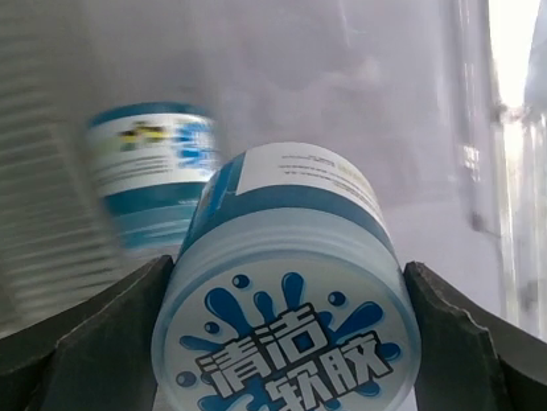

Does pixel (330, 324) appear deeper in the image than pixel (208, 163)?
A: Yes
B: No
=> B
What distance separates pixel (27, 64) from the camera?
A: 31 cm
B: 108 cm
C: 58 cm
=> A
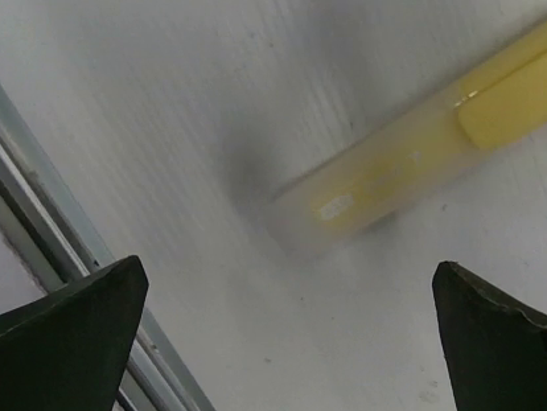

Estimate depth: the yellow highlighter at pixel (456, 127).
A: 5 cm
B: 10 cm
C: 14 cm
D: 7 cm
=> C
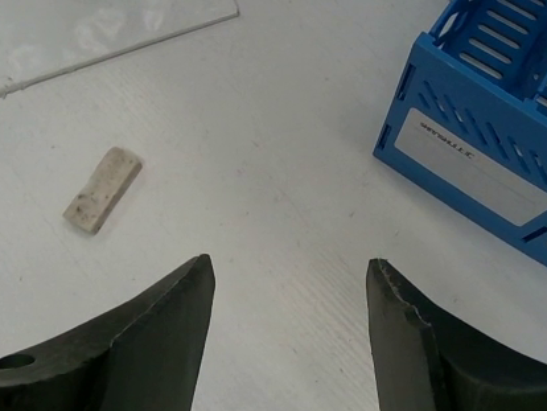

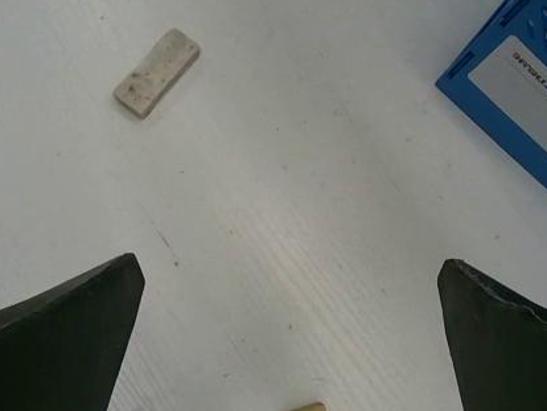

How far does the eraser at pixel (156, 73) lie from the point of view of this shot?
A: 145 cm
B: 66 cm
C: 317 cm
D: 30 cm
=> D
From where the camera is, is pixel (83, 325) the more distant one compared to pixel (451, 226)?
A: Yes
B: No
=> B
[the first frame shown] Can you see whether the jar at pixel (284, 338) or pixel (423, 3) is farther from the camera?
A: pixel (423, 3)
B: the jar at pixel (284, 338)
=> A
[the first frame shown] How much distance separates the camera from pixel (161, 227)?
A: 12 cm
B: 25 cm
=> B
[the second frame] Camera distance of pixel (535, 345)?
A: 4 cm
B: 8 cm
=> B
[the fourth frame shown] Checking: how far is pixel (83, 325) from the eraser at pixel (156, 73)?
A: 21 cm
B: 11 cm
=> A
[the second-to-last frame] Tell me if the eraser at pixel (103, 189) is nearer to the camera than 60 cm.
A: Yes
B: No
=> A
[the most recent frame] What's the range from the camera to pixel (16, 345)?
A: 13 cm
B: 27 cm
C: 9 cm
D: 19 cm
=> C
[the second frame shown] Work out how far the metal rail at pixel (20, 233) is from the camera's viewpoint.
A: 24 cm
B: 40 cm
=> A
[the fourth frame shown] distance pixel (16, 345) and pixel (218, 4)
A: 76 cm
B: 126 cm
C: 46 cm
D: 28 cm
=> D
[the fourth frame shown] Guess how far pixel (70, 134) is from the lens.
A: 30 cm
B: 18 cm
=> A
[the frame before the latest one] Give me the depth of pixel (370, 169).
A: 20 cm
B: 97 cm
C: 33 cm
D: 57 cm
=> C
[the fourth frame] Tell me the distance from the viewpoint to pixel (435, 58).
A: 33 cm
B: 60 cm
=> A
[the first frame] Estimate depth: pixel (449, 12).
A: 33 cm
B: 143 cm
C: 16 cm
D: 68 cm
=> A
